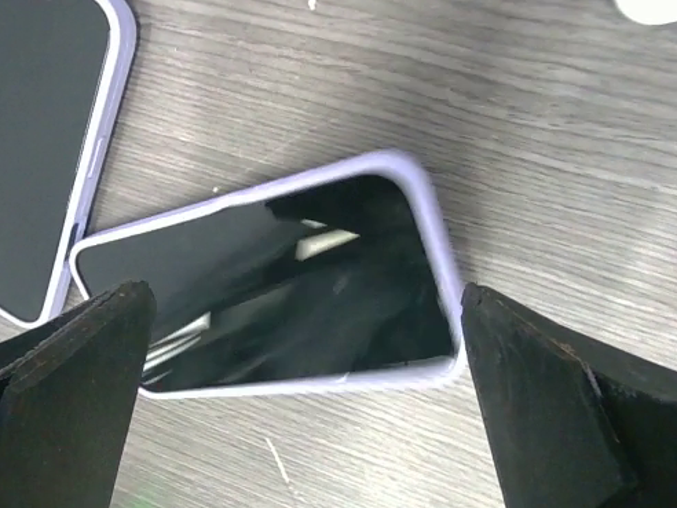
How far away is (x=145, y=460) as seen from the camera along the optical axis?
0.873 ft

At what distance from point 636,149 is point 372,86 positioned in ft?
0.26

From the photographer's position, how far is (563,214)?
16.7cm

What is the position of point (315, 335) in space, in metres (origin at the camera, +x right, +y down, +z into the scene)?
(-0.008, 0.029, 0.197)

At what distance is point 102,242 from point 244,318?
65 mm

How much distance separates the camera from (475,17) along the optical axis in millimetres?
151

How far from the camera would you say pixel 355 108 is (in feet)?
0.56

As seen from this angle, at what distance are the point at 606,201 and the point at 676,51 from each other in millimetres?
44

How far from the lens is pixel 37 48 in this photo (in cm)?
17.9

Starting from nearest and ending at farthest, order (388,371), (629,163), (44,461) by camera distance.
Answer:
(44,461), (629,163), (388,371)

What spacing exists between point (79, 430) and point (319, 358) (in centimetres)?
10.6

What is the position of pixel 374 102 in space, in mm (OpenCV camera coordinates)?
(11, -47, 168)

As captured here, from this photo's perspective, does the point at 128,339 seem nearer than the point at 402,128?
Yes

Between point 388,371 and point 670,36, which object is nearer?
point 670,36

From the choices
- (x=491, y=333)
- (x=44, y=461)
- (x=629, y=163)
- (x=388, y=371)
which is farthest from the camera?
(x=388, y=371)

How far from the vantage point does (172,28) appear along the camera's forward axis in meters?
0.17

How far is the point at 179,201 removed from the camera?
0.20 m

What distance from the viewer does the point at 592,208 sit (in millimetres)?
164

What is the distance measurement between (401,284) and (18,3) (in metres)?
0.16

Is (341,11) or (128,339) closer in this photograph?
(128,339)

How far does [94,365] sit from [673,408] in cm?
10.0

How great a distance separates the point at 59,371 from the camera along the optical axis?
9.4cm

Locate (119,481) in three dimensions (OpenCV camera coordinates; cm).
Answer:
(-11.4, 11.8, 27.8)
